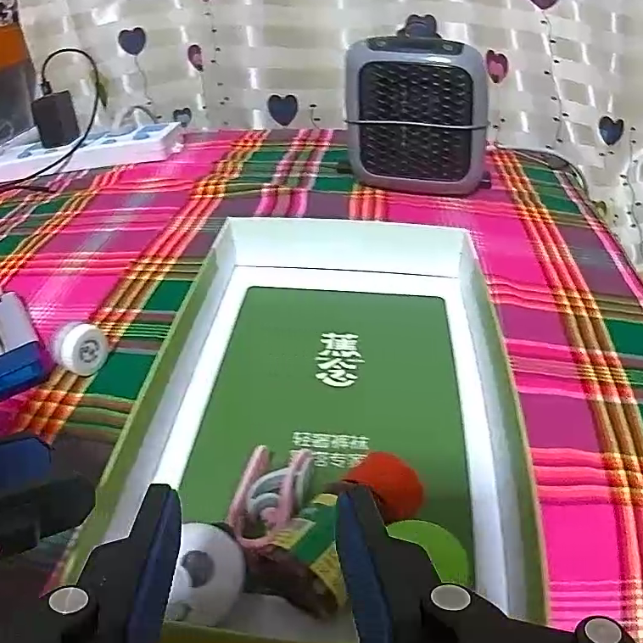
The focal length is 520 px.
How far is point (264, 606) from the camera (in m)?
0.164
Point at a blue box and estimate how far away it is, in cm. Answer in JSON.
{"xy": [2, 376], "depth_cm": 26.0}
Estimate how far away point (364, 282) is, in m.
0.307
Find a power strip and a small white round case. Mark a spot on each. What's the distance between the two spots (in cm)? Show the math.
Power strip: at (87, 148), depth ≈ 55.2 cm
Small white round case: at (81, 347), depth ≈ 26.0 cm
Offset across the image ≈ 26.8 cm
Depth offset = 55.2 - 26.0 = 29.2 cm
Total distance = sqrt(offset across the image^2 + depth offset^2) = sqrt(26.8^2 + 29.2^2) = 39.6 cm
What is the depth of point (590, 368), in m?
0.236
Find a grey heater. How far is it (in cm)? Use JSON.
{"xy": [414, 118], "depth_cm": 36.7}
